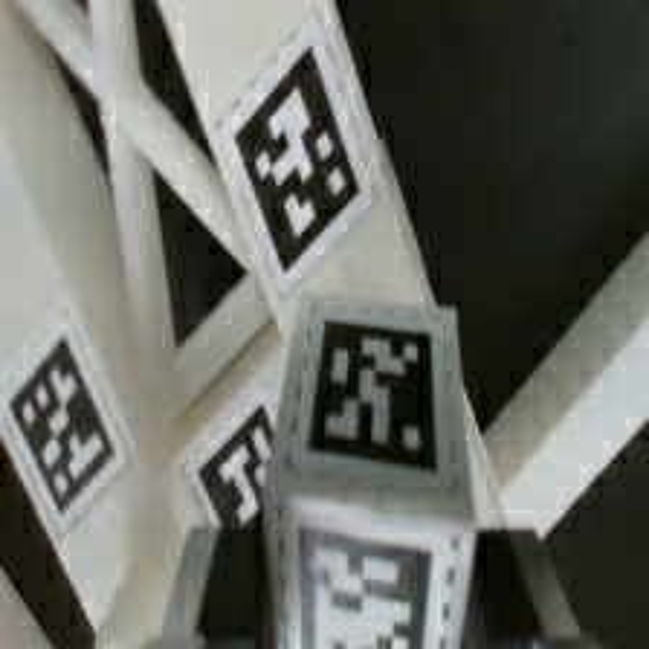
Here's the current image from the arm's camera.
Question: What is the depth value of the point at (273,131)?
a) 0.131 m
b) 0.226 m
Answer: a)

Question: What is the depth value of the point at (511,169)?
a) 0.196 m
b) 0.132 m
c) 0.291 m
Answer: a)

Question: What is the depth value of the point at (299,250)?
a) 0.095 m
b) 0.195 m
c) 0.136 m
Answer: c)

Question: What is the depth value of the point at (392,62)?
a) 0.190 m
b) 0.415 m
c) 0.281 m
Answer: a)

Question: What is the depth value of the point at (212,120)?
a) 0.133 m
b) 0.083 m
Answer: a)

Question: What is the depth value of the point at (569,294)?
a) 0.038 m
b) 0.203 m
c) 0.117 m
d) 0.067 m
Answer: b)

